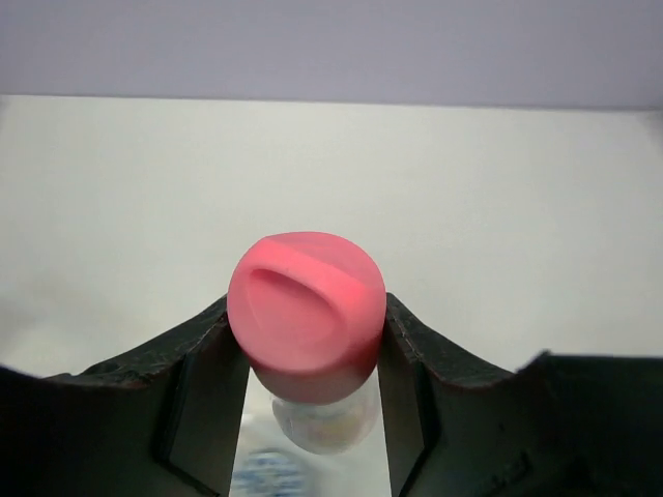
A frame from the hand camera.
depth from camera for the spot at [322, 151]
The spot at [322, 151] sits 58.6 centimeters from the camera.
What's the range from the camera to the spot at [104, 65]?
The spot at [104, 65] appears at a camera distance of 53.8 centimeters.
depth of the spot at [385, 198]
From the lens, the spot at [385, 198] is about 56.4 centimeters away.
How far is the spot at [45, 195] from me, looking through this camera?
The spot at [45, 195] sits 49.3 centimeters from the camera.
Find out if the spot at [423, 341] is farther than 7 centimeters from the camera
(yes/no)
yes
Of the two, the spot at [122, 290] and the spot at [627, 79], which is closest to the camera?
Comparing the spot at [122, 290] and the spot at [627, 79], the smaller distance from the camera belongs to the spot at [122, 290].
